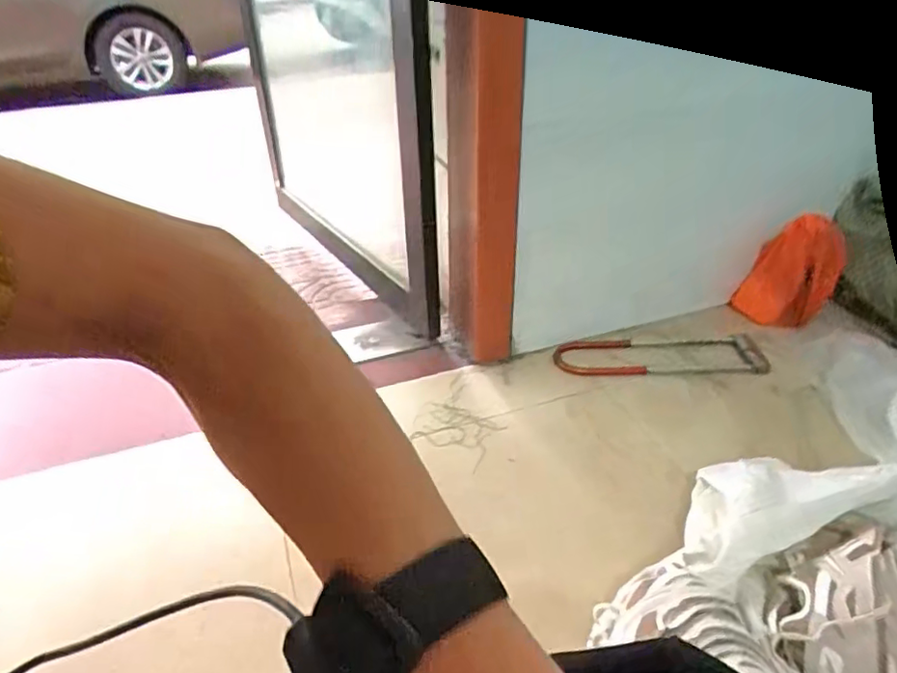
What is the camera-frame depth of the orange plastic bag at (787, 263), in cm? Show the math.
Edge pixels: (830, 218), (761, 325)
Physical size across the view ≈ 25.8 cm
Size in the image = √((830 − 761)² + (325 − 218)²) = 127 px
Focal length ≈ 590 px
Depth = focal length × physical size ÷ size in the image = 590 × 25.8 ÷ 127 = 119.9 cm
